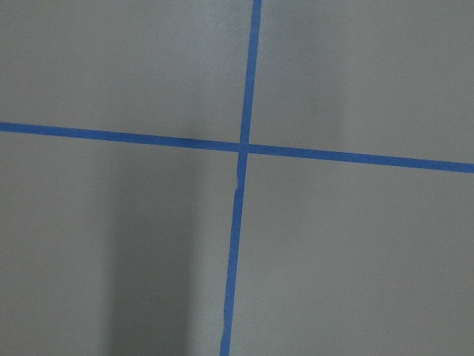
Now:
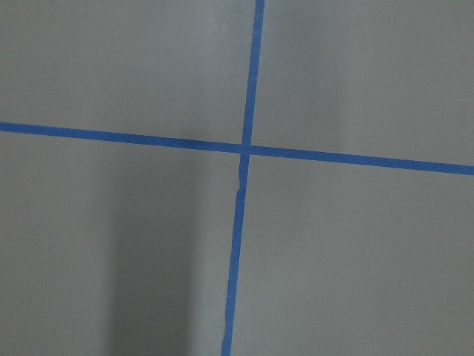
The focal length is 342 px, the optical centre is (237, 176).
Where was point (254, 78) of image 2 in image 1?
[252, 76]
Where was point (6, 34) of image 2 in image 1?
[3, 33]
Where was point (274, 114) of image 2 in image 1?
[272, 113]
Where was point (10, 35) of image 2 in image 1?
[7, 35]
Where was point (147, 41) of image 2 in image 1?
[144, 40]
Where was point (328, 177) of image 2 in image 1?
[326, 175]
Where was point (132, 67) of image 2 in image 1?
[130, 66]
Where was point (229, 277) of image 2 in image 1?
[228, 276]
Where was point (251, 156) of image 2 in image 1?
[249, 154]
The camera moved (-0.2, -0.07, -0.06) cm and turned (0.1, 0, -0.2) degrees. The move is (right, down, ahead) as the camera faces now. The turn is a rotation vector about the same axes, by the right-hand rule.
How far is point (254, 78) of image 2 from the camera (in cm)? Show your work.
In image 1: (252, 76)
Lens distortion: small
Corrected for the turn = (252, 76) rotated by (-0.1, 0, 0.2) degrees = (252, 77)
Shift in x = 252 - 254 = -2 px, too small to triangulate
Depth by eye ≈ 37.8 cm
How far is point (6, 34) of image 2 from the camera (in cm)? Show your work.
In image 1: (3, 33)
Lens distortion: small
Corrected for the turn = (3, 33) rotated by (-0.1, 0, 0.2) degrees = (4, 33)
Shift in x = 4 - 6 = -2 px, too small to triangulate
Depth by eye ≈ 37.6 cm
